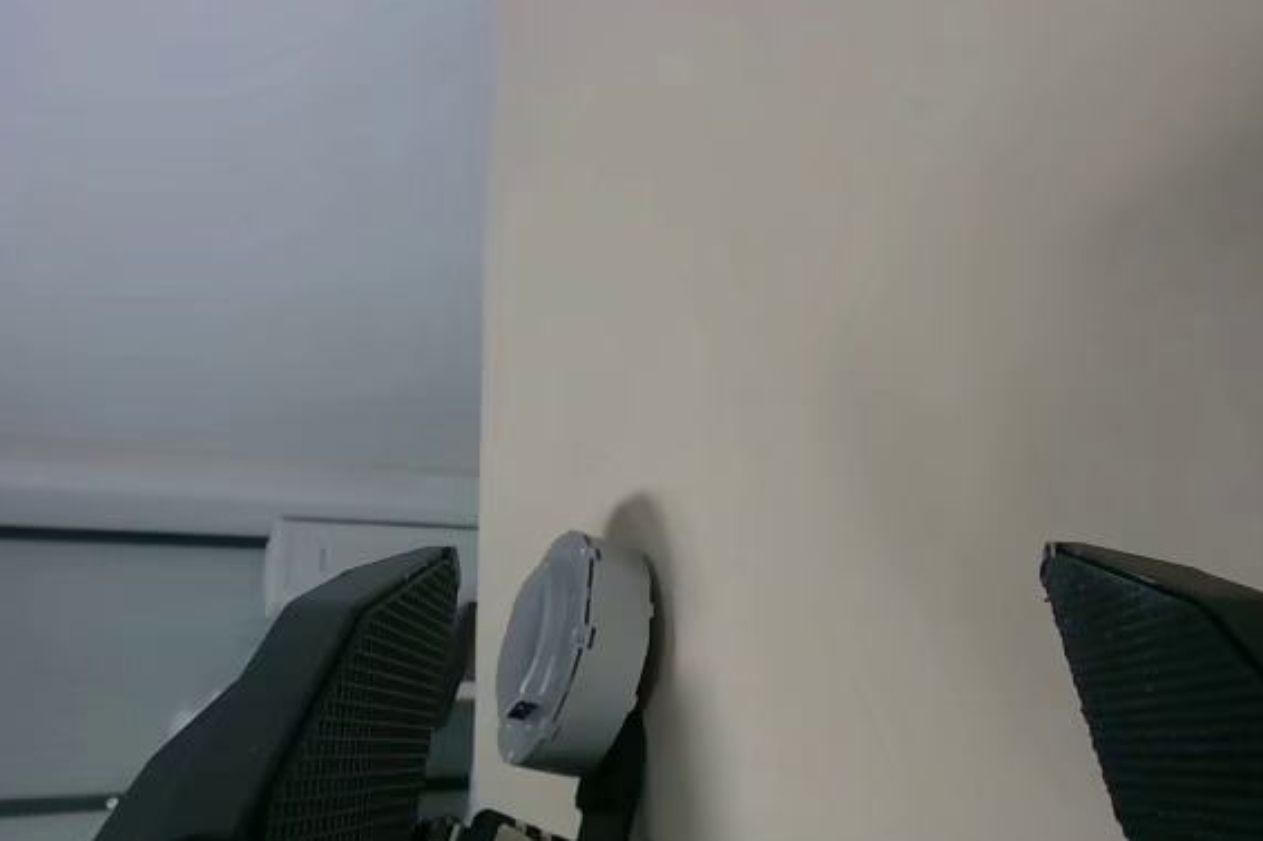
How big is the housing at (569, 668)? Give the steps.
Real size ≈ 8.8 cm
Edge pixels: (544, 771), (602, 542)
Size in pixels = √((602 − 544)² + (771 − 542)²) = 236 px
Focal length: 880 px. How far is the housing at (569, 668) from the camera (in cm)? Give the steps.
Distance from the camera = focal length × real size ÷ size in pixels = 880 × 8.8 ÷ 236 = 32.8 cm
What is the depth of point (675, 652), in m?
0.321
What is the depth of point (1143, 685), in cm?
8.1
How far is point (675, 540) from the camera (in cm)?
32.7
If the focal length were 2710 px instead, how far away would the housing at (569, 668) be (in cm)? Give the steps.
Distance from the camera = focal length × real size ÷ size in pixels = 2710 × 8.8 ÷ 236 = 101.1 cm
